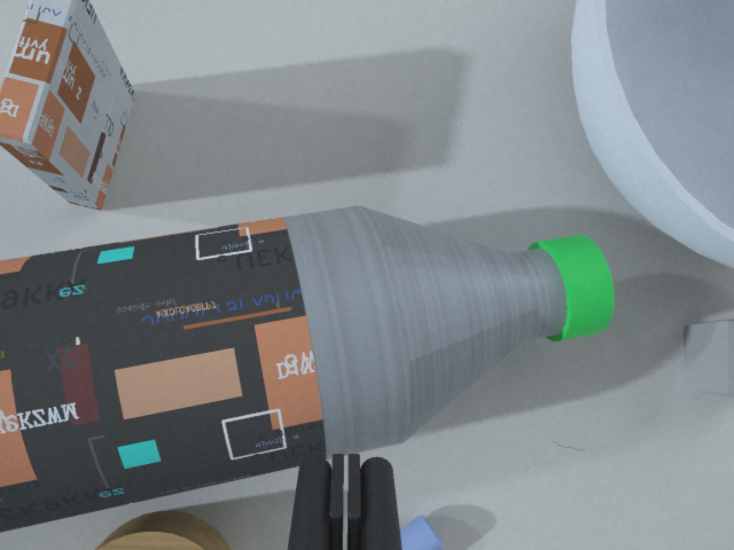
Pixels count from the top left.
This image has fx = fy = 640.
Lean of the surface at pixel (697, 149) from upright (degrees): 90
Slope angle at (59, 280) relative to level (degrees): 41
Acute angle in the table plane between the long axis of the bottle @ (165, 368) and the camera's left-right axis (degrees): 11
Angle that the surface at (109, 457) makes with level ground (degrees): 35
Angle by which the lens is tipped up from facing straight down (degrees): 12
